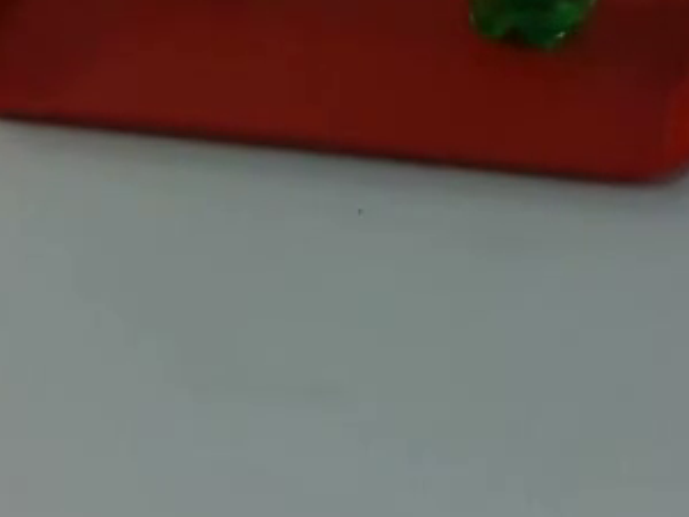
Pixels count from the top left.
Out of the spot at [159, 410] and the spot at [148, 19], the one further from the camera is the spot at [148, 19].
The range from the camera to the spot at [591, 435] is 19.7 inches.
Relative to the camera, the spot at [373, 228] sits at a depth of 22.9 inches.
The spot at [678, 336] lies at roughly 21.0 inches from the camera.
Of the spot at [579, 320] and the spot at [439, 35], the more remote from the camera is the spot at [439, 35].
